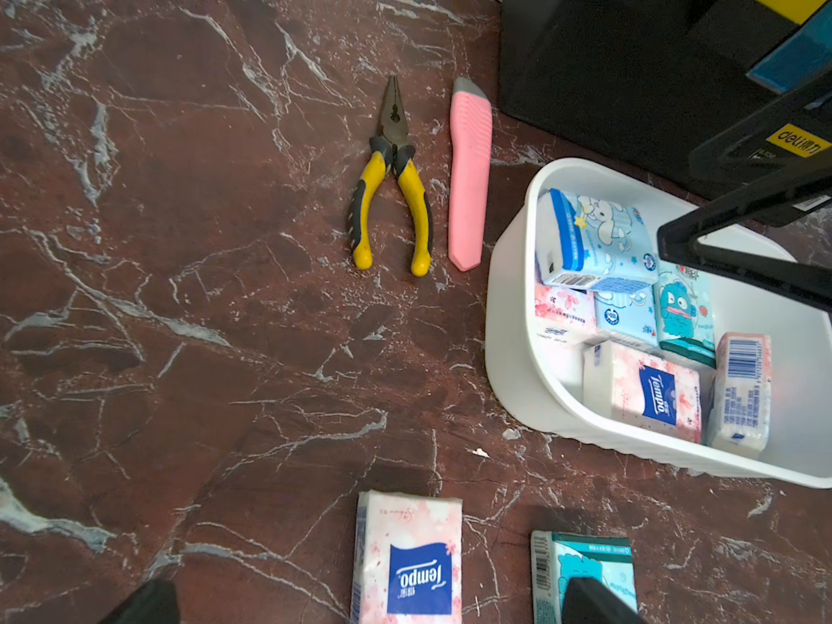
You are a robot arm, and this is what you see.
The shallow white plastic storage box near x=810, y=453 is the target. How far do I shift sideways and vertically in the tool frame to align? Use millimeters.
It's 291 millimeters to the right and 83 millimeters down.
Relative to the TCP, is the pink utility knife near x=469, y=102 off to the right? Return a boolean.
true
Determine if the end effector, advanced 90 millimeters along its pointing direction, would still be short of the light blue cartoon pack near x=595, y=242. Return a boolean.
true
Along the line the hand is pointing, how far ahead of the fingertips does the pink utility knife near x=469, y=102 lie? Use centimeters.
Roughly 31.0 centimeters ahead of the tips.
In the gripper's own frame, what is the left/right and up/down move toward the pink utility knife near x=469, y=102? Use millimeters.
The in-plane displacement from the gripper axis to the pink utility knife near x=469, y=102 amounts to 79 millimeters to the right and 114 millimeters up.
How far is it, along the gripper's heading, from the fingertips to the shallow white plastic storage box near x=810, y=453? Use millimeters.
Around 153 millimeters to go.
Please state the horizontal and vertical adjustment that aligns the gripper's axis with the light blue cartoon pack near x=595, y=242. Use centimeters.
Aligning the claw with the light blue cartoon pack near x=595, y=242 in gripper coordinates takes 13.8 centimeters to the right and 3.7 centimeters up.
